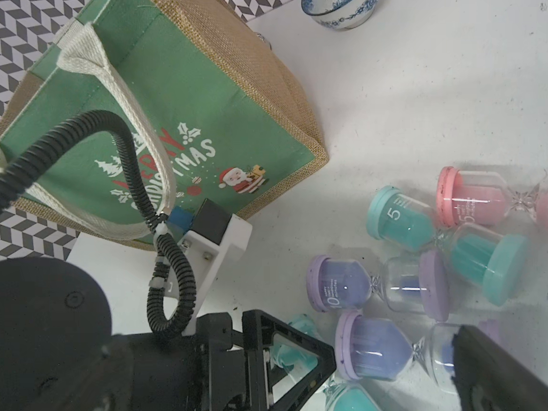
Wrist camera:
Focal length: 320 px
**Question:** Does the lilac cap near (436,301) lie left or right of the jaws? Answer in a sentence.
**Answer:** It's right for the lilac cap near (436,301).

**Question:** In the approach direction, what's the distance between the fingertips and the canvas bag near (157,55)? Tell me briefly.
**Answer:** Estimated 19.2 cm.

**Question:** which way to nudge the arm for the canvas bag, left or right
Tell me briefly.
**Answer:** Going by the photo, left.

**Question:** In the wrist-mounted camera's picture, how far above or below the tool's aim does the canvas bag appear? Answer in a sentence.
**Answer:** You need 5.2 cm up.

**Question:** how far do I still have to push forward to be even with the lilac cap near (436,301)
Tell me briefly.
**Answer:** 9.1 cm or so.

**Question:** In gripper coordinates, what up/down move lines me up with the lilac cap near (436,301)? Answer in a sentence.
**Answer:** You'd move 8.0 cm down.

